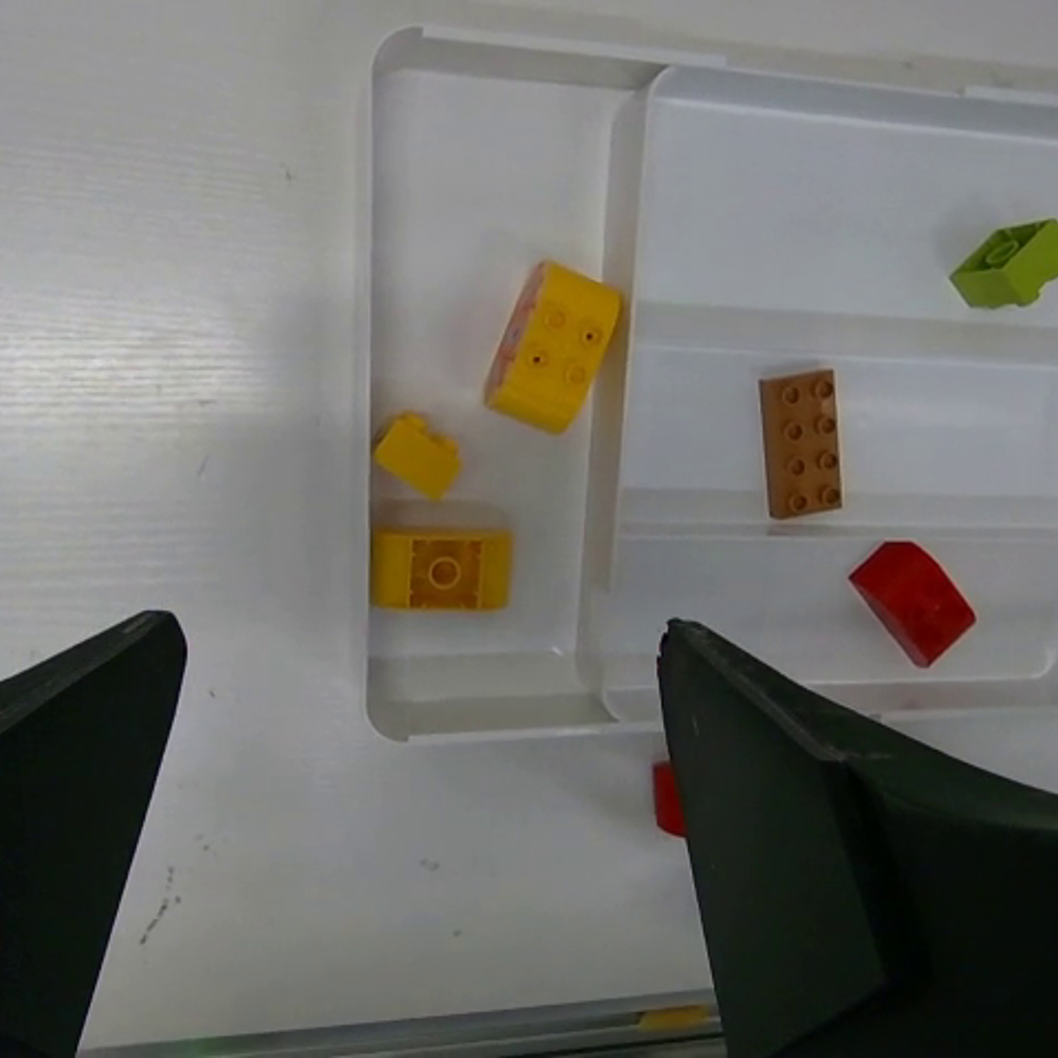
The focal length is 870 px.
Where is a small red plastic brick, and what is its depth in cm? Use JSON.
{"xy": [902, 583], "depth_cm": 39.9}
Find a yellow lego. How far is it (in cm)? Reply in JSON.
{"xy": [560, 329], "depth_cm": 33.0}
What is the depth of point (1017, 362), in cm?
40.8
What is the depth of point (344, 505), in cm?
37.0
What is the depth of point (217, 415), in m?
0.35
